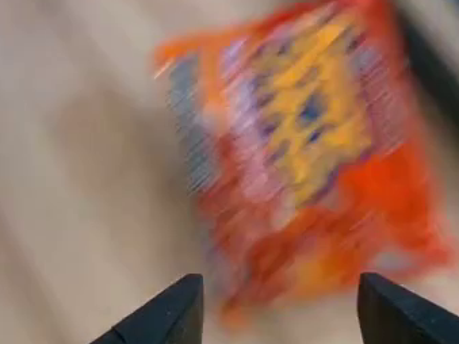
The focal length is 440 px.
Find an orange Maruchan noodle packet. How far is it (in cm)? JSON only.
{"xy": [293, 98], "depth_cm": 20.4}
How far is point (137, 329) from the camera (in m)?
0.076
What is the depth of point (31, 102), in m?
0.253
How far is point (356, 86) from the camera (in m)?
0.202
